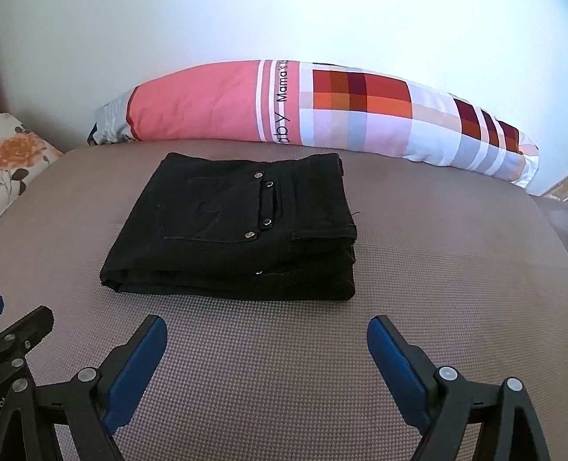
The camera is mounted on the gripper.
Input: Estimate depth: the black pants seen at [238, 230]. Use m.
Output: 0.27 m
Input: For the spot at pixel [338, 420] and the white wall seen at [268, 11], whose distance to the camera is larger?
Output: the white wall seen at [268, 11]
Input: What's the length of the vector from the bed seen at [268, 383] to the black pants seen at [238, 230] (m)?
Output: 0.15 m
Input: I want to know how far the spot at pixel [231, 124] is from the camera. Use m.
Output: 0.47 m
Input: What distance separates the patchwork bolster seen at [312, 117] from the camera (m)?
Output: 0.43 m
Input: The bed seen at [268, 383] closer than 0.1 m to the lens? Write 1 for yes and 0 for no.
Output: 0
